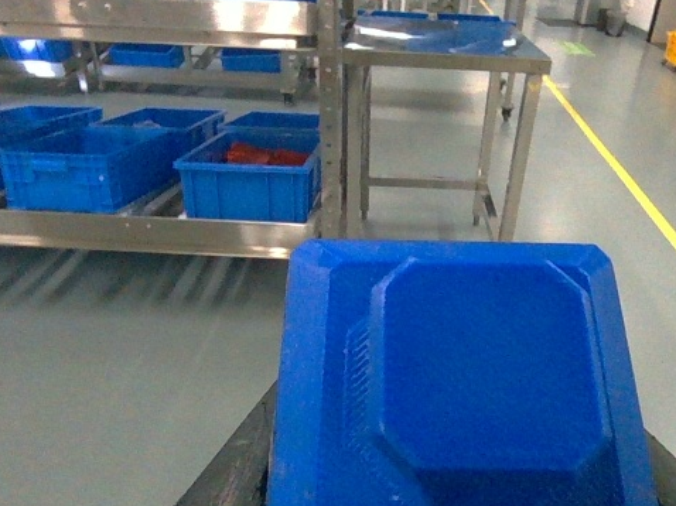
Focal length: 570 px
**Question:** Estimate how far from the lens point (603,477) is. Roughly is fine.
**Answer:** 0.06 m

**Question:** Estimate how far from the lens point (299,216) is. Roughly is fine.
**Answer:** 1.56 m

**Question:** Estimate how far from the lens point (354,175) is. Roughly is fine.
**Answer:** 1.68 m

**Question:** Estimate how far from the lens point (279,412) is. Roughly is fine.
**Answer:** 0.07 m

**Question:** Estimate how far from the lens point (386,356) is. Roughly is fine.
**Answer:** 0.06 m

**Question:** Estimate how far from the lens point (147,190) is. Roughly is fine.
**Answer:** 1.80 m

